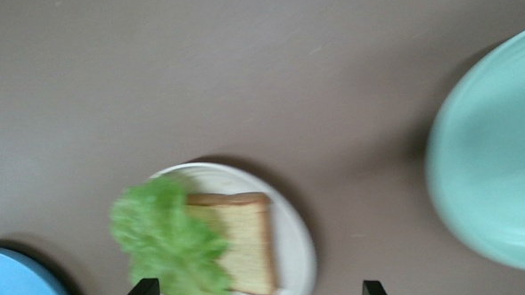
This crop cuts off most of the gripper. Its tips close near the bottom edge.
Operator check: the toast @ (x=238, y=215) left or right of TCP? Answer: Should be left.
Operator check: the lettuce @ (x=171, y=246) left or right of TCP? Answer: Should be left.
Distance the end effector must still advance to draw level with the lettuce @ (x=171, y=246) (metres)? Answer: Around 0.178 m to go.
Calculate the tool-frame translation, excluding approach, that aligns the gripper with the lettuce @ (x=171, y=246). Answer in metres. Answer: Shift 0.104 m to the left and 0.045 m down.
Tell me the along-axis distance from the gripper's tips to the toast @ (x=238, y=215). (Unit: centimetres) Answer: Something like 16.6 cm.
